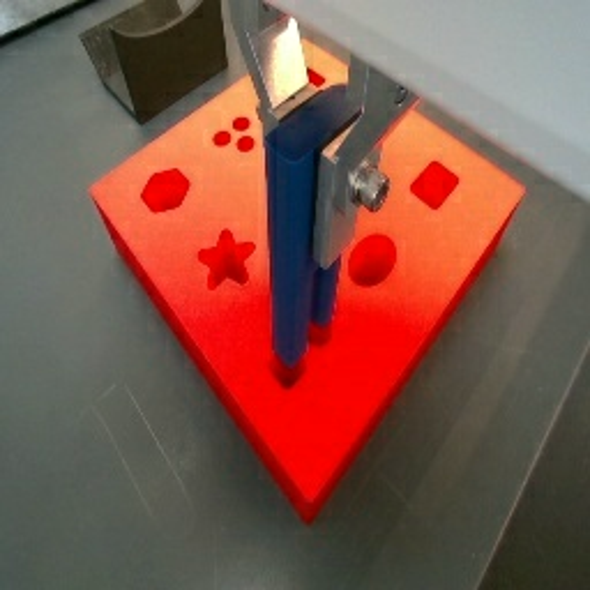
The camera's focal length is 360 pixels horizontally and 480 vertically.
1. What's farther from the viewpoint: the spot at pixel <533, 300> or the red block at <392, 346>?
[A] the spot at pixel <533, 300>
[B] the red block at <392, 346>
A
2. Does the spot at pixel <386, 79> appear closer to the camera than the spot at pixel <155, 259> in this picture?
[A] Yes
[B] No
A
3. what's the real distance the spot at pixel <411, 280> to the red block at <392, 346>
[A] 0.020 m
[B] 0.039 m
B
4. How far is the spot at pixel <155, 259> to the spot at pixel <130, 137>?
[A] 0.128 m
[B] 0.087 m
[C] 0.187 m
C
5. what depth is the spot at pixel <51, 411> at
[A] 0.126 m
[B] 0.065 m
[C] 0.468 m
[D] 0.243 m
D
